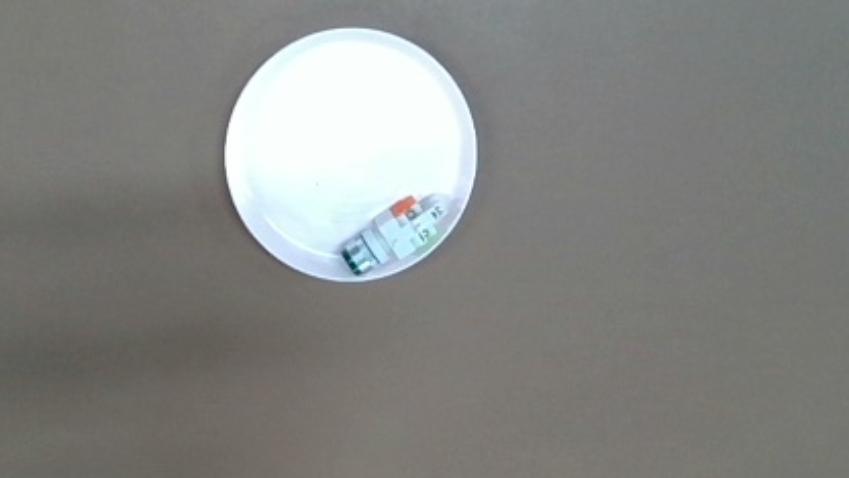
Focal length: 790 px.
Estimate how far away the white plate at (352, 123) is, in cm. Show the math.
Physical size ≈ 18.3 cm
Opposite edges: (351, 29), (351, 280)
Size in the image = 280 − 29 = 251 px
Depth = focal length × physical size ÷ size in the image = 790 × 18.3 ÷ 251 = 57.6 cm
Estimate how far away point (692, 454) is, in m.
0.668
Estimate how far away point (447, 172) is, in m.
0.594
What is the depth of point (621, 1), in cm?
57.2
